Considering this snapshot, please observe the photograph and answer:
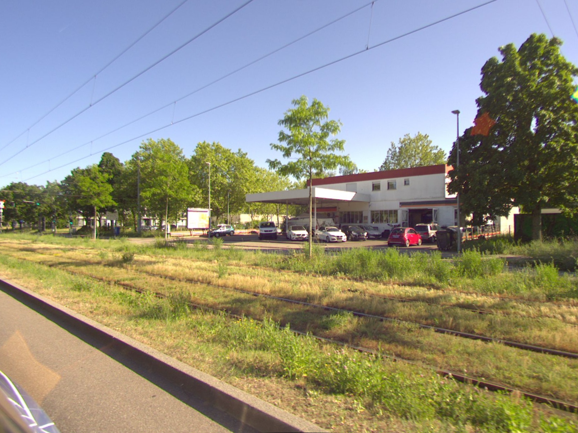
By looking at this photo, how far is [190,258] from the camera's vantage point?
1577 centimetres

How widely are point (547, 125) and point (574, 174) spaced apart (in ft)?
15.3

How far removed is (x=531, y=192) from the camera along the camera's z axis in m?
19.6

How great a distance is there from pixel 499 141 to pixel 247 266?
57.3ft

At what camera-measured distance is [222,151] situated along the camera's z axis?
56.0 m

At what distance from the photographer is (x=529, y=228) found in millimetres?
24113

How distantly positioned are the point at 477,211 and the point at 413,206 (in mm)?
14908

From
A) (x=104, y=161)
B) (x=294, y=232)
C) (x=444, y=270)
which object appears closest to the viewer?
(x=444, y=270)

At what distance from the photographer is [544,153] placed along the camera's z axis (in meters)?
19.0

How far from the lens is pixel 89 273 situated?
1124cm

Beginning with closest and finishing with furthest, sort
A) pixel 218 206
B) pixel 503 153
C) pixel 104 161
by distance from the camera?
pixel 503 153 < pixel 218 206 < pixel 104 161

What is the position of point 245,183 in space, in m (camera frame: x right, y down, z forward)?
(-6.65, -4.81, 55.09)

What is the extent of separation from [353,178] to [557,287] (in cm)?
3651

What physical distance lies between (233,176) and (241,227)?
8.03 m

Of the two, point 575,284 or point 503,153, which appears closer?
point 575,284

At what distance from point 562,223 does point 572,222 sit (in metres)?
0.54

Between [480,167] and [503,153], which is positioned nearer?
[480,167]

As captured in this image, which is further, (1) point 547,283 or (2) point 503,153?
(2) point 503,153

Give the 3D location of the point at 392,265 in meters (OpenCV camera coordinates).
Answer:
(2.93, 1.35, 10.04)

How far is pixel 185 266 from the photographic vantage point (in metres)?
12.1

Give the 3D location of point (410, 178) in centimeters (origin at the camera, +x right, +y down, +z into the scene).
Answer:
(1307, -396, 3825)

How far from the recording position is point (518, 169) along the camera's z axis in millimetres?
19532

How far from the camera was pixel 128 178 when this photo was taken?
58.7m
